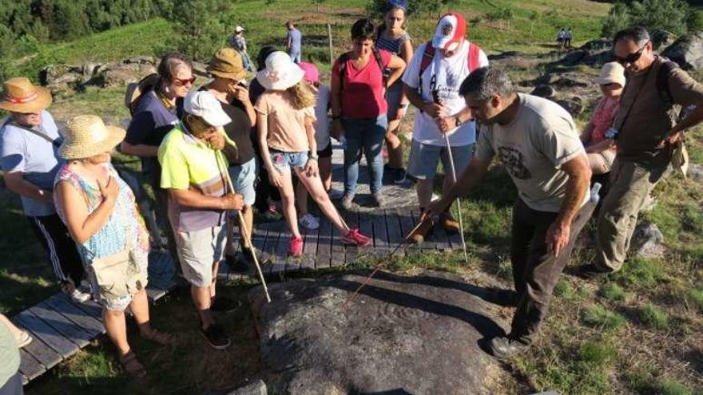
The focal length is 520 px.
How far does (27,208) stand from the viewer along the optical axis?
477cm

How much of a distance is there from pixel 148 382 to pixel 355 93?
355 centimetres

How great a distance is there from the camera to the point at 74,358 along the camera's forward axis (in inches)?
183

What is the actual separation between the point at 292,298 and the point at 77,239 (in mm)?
1849

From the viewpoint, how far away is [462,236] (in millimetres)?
5660

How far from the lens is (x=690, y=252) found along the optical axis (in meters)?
5.69

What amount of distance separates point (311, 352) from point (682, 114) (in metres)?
3.91

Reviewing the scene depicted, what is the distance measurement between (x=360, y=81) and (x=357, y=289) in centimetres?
236

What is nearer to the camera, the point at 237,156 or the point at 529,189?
the point at 529,189

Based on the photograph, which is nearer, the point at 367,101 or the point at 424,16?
the point at 367,101

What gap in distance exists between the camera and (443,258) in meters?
5.65

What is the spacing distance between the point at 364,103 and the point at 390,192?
61.5 inches

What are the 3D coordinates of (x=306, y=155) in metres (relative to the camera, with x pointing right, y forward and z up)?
(-0.46, 5.37, 0.44)

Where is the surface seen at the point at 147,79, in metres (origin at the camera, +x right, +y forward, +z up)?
(-1.87, 4.79, 1.09)

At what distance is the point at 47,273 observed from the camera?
601cm

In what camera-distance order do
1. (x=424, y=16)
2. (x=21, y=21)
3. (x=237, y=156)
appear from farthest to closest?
(x=21, y=21) > (x=424, y=16) > (x=237, y=156)

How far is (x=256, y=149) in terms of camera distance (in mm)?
5773

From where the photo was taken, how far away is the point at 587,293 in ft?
16.9

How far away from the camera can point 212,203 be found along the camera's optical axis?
3986mm

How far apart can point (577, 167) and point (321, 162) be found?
11.8ft

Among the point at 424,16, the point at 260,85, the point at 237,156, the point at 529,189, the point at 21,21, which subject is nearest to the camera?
the point at 529,189

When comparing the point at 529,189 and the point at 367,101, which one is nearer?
the point at 529,189

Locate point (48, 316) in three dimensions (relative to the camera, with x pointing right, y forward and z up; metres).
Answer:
(-2.90, 4.99, -1.14)
